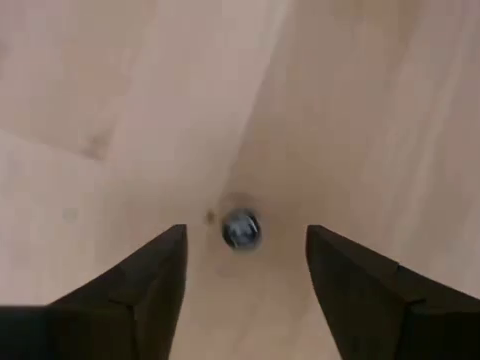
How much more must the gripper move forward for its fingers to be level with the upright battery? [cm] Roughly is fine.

1

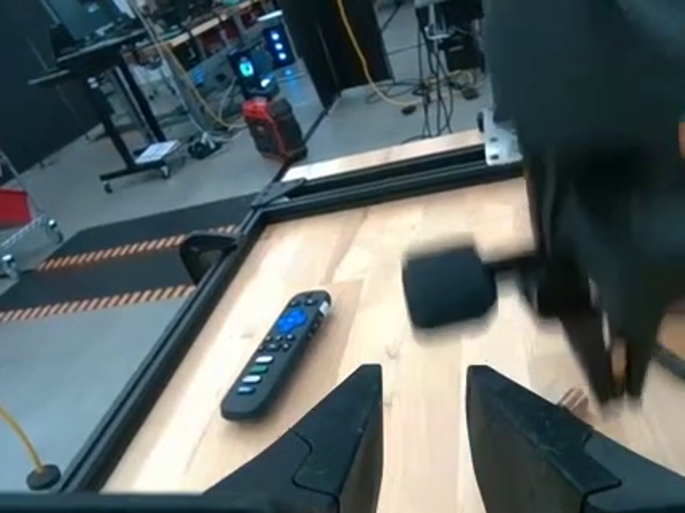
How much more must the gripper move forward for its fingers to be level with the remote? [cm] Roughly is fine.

27

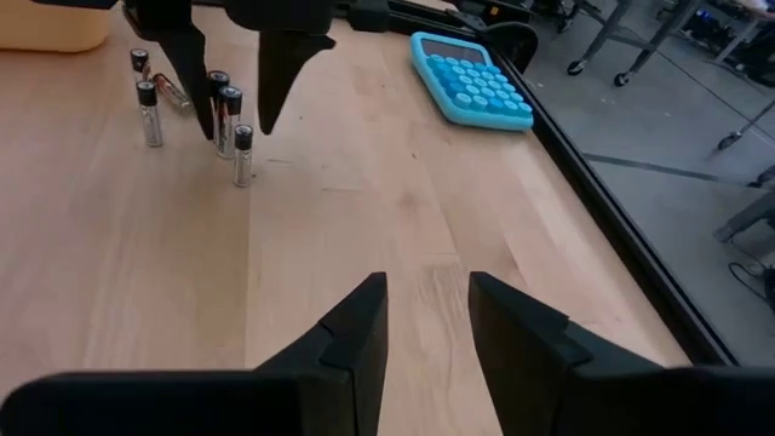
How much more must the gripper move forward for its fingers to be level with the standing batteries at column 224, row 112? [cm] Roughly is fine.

16

